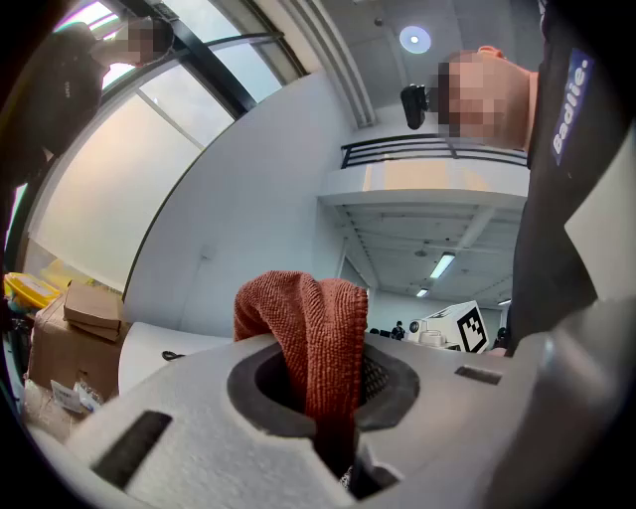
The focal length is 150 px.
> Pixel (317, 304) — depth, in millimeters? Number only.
80
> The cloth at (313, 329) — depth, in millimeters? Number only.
72
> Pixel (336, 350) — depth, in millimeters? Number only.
67
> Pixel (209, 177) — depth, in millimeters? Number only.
757
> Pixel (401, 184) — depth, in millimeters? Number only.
1274
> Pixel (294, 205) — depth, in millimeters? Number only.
1466
